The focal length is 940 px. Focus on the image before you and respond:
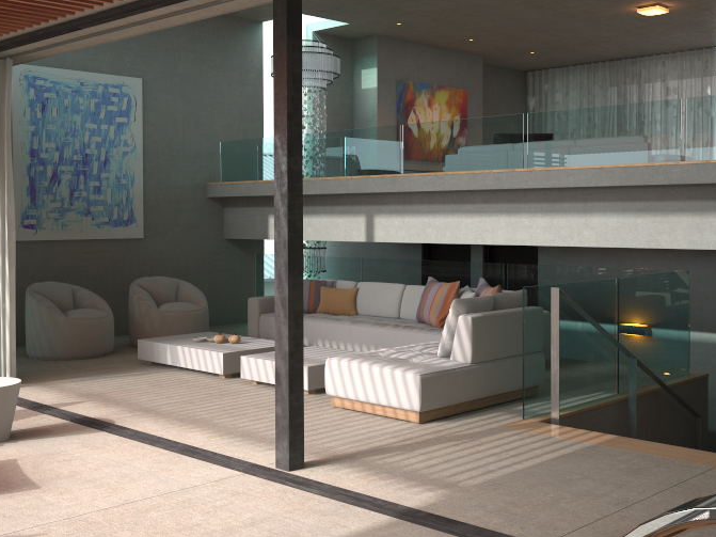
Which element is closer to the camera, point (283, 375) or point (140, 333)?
point (283, 375)

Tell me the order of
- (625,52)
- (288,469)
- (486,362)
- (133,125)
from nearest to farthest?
(288,469)
(486,362)
(133,125)
(625,52)

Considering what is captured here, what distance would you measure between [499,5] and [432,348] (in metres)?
6.30

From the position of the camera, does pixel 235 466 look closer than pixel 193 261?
Yes

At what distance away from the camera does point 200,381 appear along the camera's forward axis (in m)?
8.68

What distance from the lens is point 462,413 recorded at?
7.20 meters

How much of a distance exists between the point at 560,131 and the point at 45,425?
5.38m

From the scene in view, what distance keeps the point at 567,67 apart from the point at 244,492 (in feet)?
45.6

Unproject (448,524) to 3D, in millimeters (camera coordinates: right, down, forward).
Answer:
(442, 1243, 4616)

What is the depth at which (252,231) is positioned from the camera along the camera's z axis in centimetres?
1271

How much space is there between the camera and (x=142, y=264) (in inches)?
482

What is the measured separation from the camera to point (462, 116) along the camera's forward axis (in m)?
15.9

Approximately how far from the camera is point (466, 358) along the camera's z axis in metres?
7.20

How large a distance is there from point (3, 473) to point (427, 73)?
434 inches

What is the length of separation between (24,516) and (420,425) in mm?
2887

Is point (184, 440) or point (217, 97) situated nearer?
point (184, 440)

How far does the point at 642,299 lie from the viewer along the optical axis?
8.20 metres

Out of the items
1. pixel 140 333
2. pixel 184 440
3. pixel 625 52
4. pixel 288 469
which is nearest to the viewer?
pixel 288 469

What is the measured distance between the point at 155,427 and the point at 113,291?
5.48 meters

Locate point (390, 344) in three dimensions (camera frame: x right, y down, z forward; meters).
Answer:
(0.32, 0.74, 9.32)

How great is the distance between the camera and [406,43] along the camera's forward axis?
14899 millimetres

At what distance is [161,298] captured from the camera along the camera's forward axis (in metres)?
11.2

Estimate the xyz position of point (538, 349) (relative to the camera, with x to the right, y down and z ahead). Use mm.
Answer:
(1356, 608, 7080)
